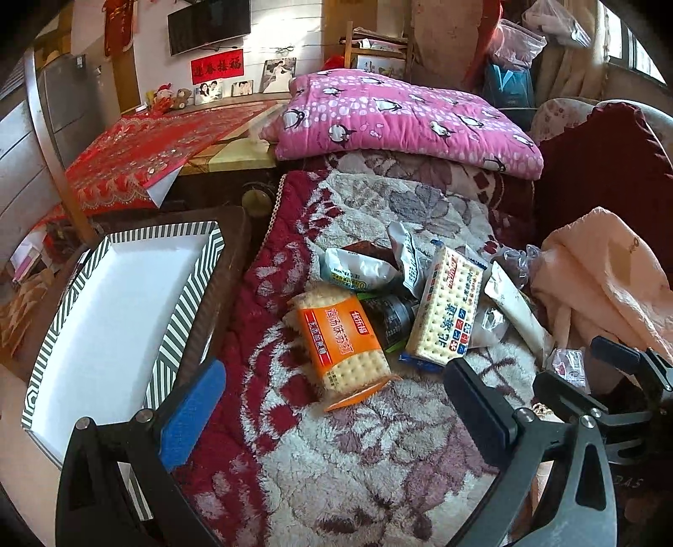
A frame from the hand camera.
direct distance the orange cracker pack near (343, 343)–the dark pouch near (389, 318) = 0.05 m
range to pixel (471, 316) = 0.22 m
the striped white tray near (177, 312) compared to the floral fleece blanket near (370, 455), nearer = the floral fleece blanket
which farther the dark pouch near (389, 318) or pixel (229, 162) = pixel (229, 162)
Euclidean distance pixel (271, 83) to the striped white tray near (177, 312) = 1.99 m
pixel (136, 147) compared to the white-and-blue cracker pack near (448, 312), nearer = the white-and-blue cracker pack near (448, 312)
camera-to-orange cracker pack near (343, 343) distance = 0.22 m
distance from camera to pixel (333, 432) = 0.18 m
